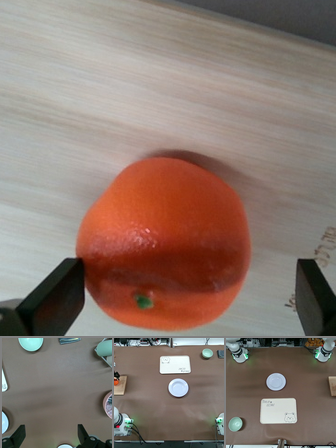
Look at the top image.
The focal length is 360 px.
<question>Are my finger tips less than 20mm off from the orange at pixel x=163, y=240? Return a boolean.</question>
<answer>false</answer>
